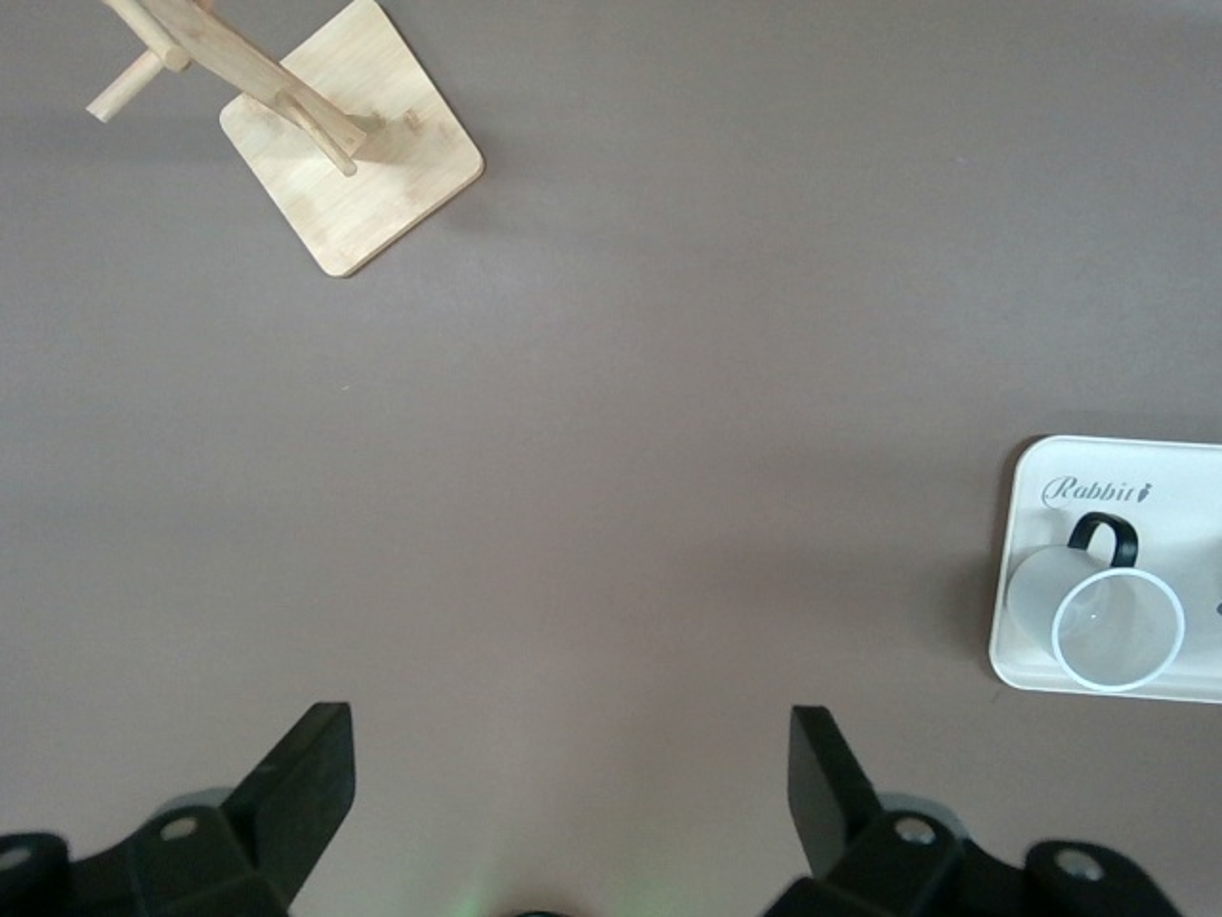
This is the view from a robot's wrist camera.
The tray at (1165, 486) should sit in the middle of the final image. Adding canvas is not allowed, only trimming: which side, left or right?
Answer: left
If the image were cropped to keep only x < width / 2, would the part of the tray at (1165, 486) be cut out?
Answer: yes
